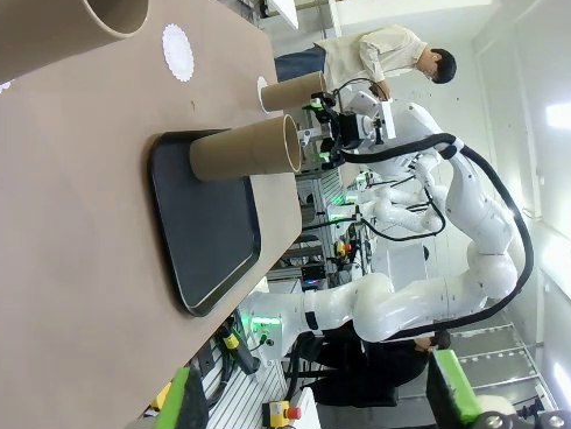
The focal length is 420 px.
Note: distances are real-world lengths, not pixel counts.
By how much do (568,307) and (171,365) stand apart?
152.22 inches

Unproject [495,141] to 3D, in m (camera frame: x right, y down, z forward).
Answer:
(2.643, -0.930, 4.836)

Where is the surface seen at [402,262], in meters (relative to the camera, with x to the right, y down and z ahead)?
(0.746, 0.311, 2.624)

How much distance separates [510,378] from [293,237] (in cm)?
401.3

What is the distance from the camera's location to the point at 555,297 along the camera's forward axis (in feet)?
11.40

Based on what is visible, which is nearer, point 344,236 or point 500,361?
point 344,236

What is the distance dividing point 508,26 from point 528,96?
79.9 centimetres

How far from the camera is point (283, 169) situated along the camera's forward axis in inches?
23.61

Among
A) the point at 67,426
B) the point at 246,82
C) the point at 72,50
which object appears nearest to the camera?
the point at 72,50

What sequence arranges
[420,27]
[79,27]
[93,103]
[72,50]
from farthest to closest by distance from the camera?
[420,27] → [93,103] → [72,50] → [79,27]

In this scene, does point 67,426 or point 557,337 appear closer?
point 67,426

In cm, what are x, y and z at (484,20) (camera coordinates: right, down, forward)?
(219.1, -219.5, 403.3)

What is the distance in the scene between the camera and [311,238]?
2557 mm

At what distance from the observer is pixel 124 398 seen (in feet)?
1.35

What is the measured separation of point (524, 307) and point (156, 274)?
4.84 m

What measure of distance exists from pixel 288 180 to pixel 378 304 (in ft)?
1.37

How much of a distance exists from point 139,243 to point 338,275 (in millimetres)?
2335

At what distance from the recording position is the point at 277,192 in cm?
105.7

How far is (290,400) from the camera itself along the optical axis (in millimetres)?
1289

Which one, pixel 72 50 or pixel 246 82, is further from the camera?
pixel 246 82

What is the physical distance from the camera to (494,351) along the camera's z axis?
14.253ft

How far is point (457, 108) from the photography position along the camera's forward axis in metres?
4.96

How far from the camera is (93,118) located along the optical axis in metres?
0.43
